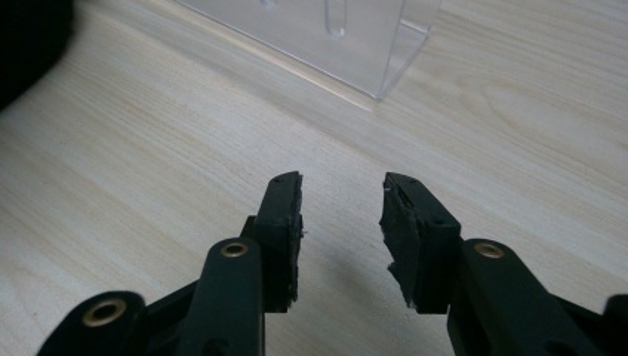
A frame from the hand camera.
Operator: Tell me the distance from the camera to the point at column 221, row 34. No need to be exact.
Robot: about 8 inches
Operator: What depth does the camera see the point at column 428, row 294 at? No need to be exact.
Robot: about 3 inches
Operator: Along the viewing direction, how far away is the point at column 230, row 46? No need to be exact.
Robot: about 7 inches
Operator: Please report the distance between the lens and the point at column 406, row 22. No need to be exact.
Robot: about 8 inches
Operator: Report the point-to-point distance between the point at column 411, row 116 and the point at column 221, row 34. No need to be exact.
Robot: about 5 inches
Operator: Let me know the depth of the point at column 411, row 116. No need to be exact.
Robot: about 7 inches
